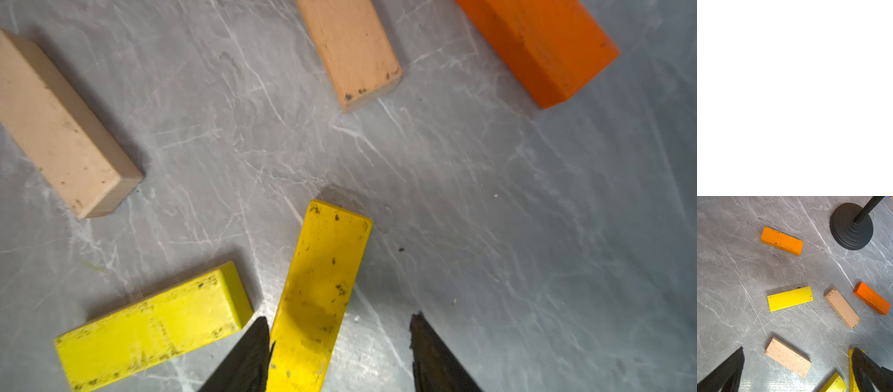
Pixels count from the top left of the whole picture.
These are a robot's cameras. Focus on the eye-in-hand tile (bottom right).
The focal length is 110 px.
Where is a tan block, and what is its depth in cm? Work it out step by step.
Location: (788, 357)
Edge pixels: (768, 344), (808, 370)
Size in pixels = √((808 − 768)² + (370 − 344)²) = 48 px
True size ≈ 8.9 cm
Depth = focal length × true size / size in pixels = 110 × 8.9 / 48 = 20.4 cm
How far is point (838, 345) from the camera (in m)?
0.24
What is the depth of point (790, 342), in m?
0.22
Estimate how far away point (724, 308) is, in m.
0.21
